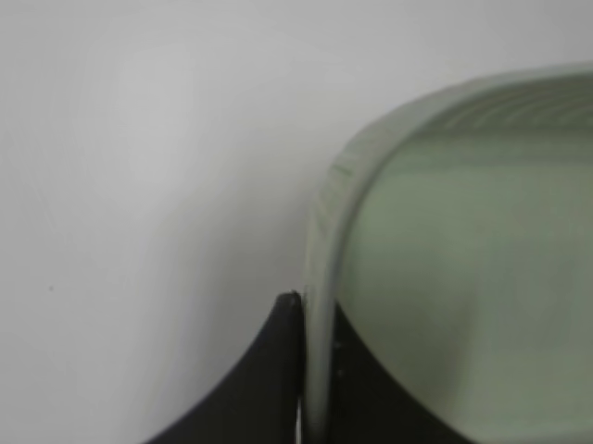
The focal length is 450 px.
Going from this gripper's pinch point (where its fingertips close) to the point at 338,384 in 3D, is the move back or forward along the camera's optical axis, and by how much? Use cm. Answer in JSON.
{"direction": "back", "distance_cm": 4.2}

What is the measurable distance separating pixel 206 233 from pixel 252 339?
0.263 feet

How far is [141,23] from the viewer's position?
283 mm

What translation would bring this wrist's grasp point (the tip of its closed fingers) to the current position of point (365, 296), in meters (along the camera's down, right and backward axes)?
(0.004, 0.026, -0.070)

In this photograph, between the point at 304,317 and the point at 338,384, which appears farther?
the point at 304,317

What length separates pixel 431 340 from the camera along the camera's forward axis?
19.6 cm

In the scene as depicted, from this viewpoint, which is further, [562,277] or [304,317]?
[562,277]

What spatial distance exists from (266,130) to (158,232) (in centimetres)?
9.7

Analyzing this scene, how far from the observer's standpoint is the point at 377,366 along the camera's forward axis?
0.084 metres

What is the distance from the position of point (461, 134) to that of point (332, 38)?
147 millimetres

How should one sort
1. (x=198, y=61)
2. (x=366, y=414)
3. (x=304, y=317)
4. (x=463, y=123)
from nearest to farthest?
(x=366, y=414) < (x=304, y=317) < (x=463, y=123) < (x=198, y=61)

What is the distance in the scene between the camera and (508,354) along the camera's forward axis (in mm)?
204

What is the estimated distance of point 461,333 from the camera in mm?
198

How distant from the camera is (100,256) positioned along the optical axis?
293 millimetres

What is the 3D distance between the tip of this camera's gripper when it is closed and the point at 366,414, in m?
0.052

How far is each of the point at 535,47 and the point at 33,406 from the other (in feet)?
1.376

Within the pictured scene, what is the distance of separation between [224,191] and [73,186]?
0.304ft

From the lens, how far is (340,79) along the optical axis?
12.10 inches

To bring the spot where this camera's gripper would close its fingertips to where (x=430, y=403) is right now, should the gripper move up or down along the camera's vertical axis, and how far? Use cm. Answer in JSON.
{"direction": "down", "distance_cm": 5.3}

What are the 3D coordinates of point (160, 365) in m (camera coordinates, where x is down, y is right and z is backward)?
(0.105, -0.093, -0.306)

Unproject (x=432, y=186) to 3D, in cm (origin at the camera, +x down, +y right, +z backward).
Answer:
(-1.0, 5.5, -19.0)

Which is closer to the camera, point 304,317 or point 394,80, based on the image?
point 304,317

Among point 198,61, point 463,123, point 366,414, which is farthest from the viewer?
point 198,61

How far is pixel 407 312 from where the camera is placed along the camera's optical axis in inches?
7.60

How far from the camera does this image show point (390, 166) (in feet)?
0.615

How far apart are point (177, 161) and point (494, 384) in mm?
218

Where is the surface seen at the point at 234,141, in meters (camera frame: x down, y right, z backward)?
(-0.045, -0.043, -0.300)
